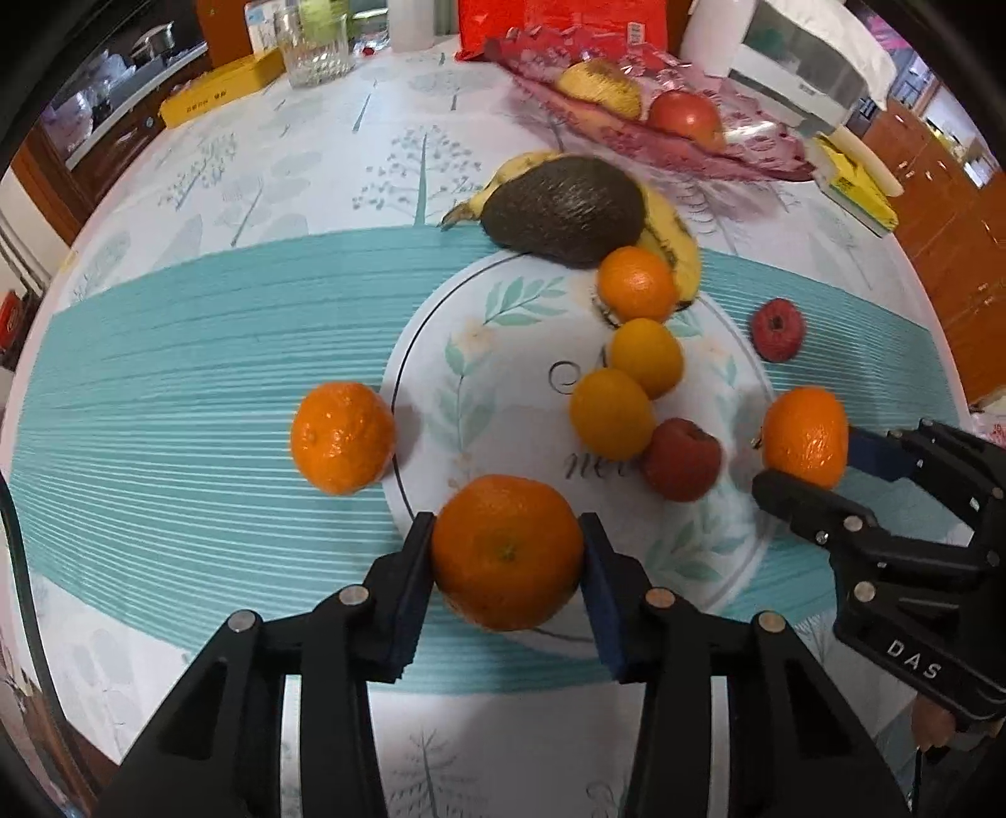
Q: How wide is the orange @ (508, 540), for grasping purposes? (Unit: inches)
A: 1.6in wide.
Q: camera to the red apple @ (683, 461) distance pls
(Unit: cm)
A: I'd say 13.2cm.
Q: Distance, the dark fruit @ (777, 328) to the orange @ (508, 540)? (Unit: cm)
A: Close to 18.2cm.
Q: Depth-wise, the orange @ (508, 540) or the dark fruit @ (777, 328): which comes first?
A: The orange is the nearer one.
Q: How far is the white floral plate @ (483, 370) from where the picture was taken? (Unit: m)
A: Close to 0.168m.
